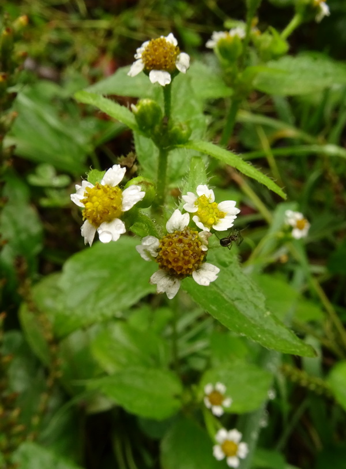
**Question:** Need to know if the green stem at (x=229, y=122) is further from the camera than the green leaf at (x=243, y=306). Return a boolean.
**Answer:** True

**Question:** Need to know if the yellow disc floret at (x=180, y=253) is further from the camera than the spot at (x=27, y=226). Return a boolean.
**Answer:** False

**Question:** Distance of the spot at (x=115, y=351) from the lens, in centimeters? No need to be exact.
**Answer:** 8

**Question:** Is it the case that the spot at (x=91, y=208) is closer to the camera than the spot at (x=10, y=200)? Return a boolean.
**Answer:** True

